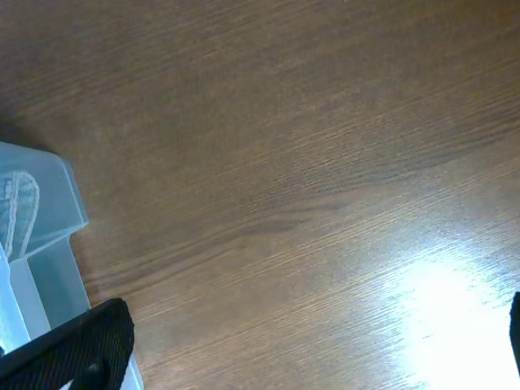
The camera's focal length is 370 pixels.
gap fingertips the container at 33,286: 19.8 cm
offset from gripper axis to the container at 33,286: 15.9 cm to the left, 7.0 cm down
